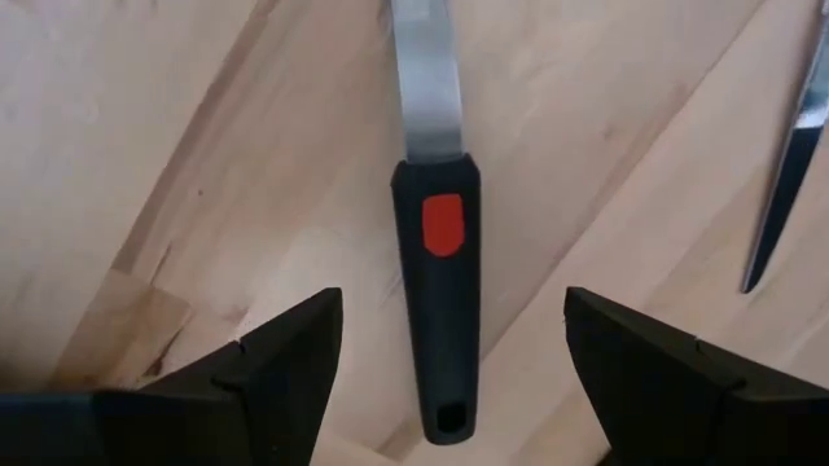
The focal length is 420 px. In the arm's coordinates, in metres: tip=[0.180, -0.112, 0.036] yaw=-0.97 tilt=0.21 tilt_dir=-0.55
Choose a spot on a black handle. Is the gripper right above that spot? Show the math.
Black handle: at (435, 189)
Going straight down, the gripper lands at: (437, 280)
Gap right in the picture ≈ -0.001 m
Gap up in the picture ≈ 0.029 m
Picture right, in the arm's axes = (cos(yaw), sin(yaw)) = (cos(-0.97), sin(-0.97)) = (0.565, -0.825)
Picture up, in the arm's axes = (-sin(yaw), cos(yaw)) = (0.825, 0.565)
Move = gap right × picture right + gap up × picture up = -0.001 × (0.565, -0.825) + 0.029 × (0.825, 0.565) = (0.023, 0.017) m
New position = tip + move = (0.180, -0.112) + (0.023, 0.017) = (0.203, -0.095) m
Distance to move = √(0.023² + 0.017²) = 0.029 m
Lined up (within 0.02 m)? 0.029 ≥ 0.02, so no
